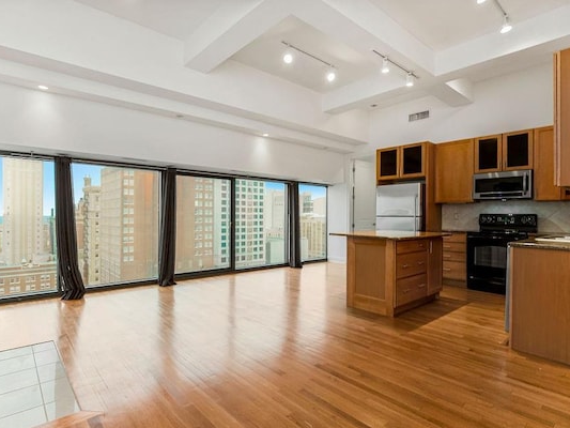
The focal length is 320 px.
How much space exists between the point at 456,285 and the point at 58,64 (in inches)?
251

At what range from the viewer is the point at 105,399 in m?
1.96

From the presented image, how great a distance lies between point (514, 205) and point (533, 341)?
10.8 feet

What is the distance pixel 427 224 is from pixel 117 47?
5415mm

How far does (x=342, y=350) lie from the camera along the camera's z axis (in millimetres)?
2784

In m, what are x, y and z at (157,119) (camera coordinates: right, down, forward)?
(-1.92, -1.42, 4.69)

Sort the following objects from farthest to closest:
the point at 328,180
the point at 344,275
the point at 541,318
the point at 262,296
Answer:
the point at 328,180 > the point at 344,275 > the point at 262,296 > the point at 541,318

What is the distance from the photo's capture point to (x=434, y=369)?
8.21ft

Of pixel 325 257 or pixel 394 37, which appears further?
pixel 325 257

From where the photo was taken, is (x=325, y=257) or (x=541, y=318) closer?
(x=541, y=318)

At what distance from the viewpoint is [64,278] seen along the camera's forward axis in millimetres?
4190

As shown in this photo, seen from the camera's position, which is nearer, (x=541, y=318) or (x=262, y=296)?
(x=541, y=318)

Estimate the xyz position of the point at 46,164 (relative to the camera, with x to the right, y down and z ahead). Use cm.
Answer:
(-333, -69, 424)

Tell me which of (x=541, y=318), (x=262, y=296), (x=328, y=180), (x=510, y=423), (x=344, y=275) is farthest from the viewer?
(x=328, y=180)

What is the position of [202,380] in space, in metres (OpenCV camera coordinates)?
(-0.58, 1.17, 2.23)

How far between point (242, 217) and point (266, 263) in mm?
1209

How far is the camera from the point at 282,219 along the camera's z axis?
743 centimetres

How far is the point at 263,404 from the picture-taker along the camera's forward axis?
6.46ft

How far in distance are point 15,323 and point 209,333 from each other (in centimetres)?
215

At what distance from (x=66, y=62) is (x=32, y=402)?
3253mm

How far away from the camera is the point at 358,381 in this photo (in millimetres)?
2276

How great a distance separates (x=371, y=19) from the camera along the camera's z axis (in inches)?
139

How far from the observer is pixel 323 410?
1933mm
